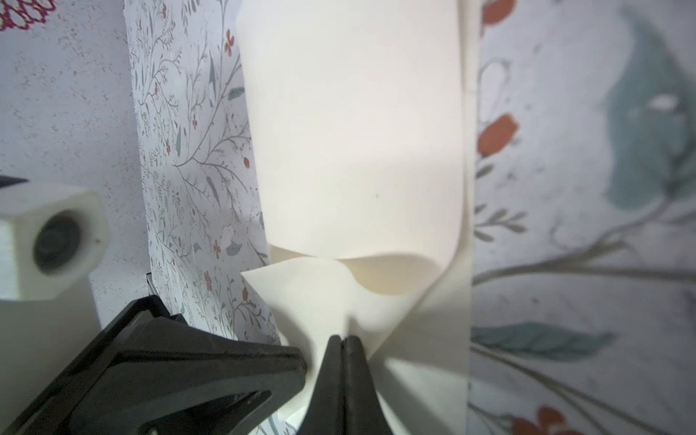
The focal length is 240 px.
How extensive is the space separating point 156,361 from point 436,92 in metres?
0.14

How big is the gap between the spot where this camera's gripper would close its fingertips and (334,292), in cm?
2.1

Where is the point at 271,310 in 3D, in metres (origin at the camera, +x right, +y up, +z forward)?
(-0.042, -0.051, 0.134)

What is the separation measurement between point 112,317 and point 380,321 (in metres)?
0.69

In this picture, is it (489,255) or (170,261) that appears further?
(170,261)

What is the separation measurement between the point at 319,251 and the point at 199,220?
0.17 m

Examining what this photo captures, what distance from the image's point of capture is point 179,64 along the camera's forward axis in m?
0.22

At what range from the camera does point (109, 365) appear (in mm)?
103

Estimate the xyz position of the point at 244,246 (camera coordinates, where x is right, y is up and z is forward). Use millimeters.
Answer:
(-69, -22, 162)

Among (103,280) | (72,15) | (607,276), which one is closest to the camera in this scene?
(607,276)

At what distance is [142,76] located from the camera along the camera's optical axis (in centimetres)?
34.7

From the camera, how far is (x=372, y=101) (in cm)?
7.6

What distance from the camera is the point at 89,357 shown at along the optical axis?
4.55 inches

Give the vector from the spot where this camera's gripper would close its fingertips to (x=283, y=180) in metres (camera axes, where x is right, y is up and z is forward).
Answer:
(-0.030, 0.065, 0.024)

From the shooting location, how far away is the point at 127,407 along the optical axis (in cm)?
9.0

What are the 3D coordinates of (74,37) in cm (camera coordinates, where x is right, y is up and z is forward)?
(-47.0, 28.2, 41.7)

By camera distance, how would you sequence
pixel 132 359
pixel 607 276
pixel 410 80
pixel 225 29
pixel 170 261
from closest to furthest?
pixel 607 276
pixel 410 80
pixel 132 359
pixel 225 29
pixel 170 261

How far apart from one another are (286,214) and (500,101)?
0.10 metres

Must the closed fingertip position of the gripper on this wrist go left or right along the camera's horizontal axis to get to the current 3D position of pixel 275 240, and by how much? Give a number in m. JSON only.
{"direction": "left", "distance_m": 0.038}

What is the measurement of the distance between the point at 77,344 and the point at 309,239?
0.391 ft

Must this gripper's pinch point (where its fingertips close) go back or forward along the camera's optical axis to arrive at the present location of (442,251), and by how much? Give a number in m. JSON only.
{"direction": "back", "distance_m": 0.026}

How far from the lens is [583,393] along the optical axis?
0.05m

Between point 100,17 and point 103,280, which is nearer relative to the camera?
point 100,17

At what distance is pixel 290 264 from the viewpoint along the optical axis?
0.12 metres

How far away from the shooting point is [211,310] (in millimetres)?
227

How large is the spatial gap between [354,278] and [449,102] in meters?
0.06

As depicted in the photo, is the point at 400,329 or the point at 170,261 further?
the point at 170,261
